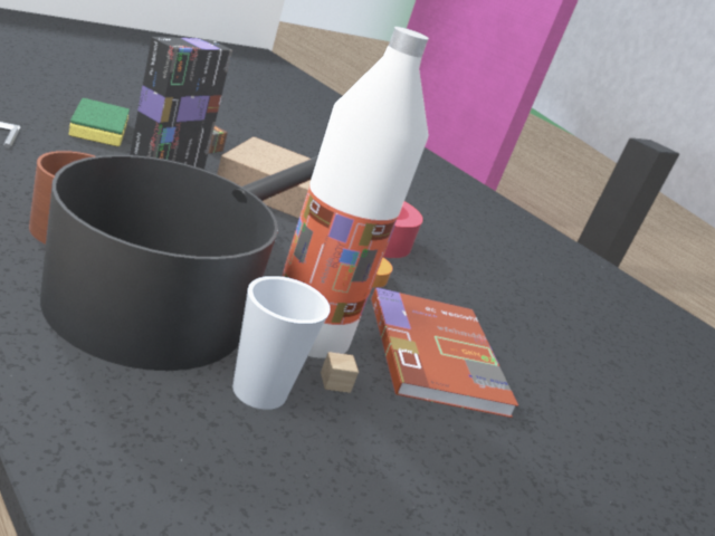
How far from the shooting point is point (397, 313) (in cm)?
81.3

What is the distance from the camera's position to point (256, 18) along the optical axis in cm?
185.5

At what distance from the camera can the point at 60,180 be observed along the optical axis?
2.073 feet

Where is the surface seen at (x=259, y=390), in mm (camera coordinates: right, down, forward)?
(-82, 102, 606)

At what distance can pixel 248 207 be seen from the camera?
28.46 inches

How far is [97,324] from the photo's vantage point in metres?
0.592

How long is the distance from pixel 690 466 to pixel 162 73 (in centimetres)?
70.7

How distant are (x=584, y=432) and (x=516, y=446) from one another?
0.100 meters

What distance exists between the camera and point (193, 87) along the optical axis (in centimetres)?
85.8

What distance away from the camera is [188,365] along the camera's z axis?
2.064 feet

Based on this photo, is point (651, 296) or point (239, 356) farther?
point (651, 296)

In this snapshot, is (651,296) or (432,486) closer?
(432,486)

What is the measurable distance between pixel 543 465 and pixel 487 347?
0.536 ft

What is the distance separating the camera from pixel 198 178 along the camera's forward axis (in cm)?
73.7

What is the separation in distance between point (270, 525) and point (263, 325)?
15.1cm

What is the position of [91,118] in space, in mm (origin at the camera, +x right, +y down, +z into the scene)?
(-378, -212, 1016)

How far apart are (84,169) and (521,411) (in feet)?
1.607

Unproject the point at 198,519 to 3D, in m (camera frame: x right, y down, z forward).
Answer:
(-0.109, 0.172, 0.493)

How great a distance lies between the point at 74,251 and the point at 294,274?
204mm

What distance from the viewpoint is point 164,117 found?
0.843 meters

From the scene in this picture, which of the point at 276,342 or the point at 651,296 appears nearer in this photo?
the point at 276,342
